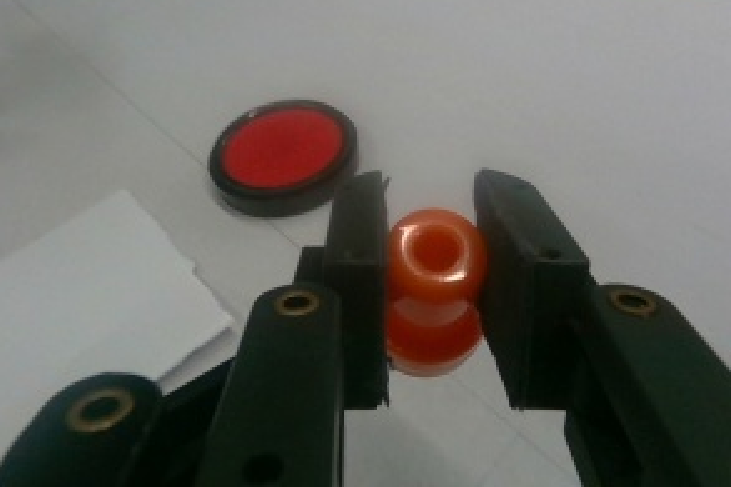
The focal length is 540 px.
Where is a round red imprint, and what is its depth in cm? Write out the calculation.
Location: (285, 143)
Edges: (225, 149), (340, 149)
Span in the image = 340 - 225 = 115 px
True span ≈ 5.5 cm
Depth = focal length × true span / span in the image = 540 × 5.5 / 115 = 25.8 cm
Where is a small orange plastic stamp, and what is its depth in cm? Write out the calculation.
Location: (437, 250)
Edges: (436, 211), (436, 373)
Span in the image = 373 - 211 = 162 px
True span ≈ 2.8 cm
Depth = focal length × true span / span in the image = 540 × 2.8 / 162 = 9.3 cm
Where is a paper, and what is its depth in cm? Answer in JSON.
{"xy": [96, 305], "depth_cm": 21.1}
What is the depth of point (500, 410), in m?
0.167
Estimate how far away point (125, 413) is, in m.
0.056
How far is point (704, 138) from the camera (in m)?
0.243
